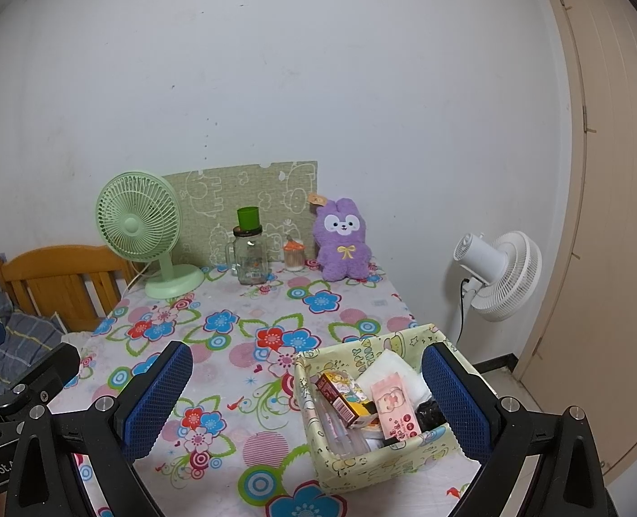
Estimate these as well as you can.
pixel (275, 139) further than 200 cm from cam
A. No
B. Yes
A

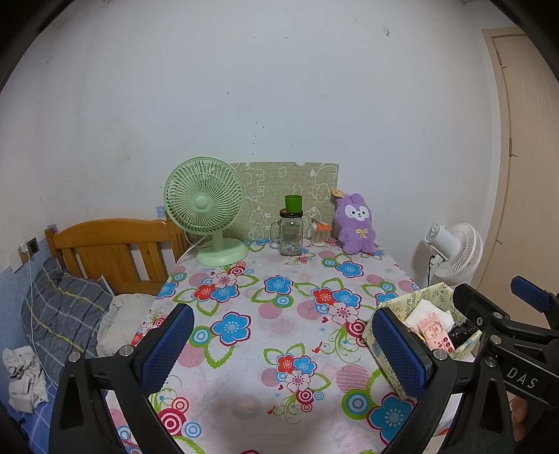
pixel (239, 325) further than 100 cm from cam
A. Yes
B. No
B

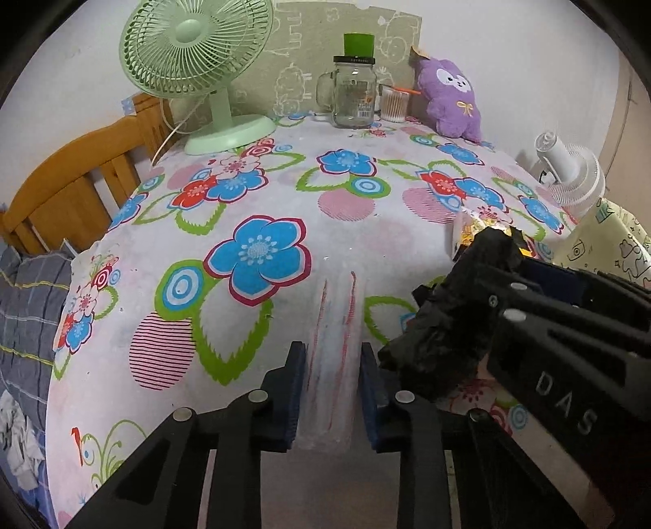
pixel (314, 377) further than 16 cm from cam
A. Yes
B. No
B

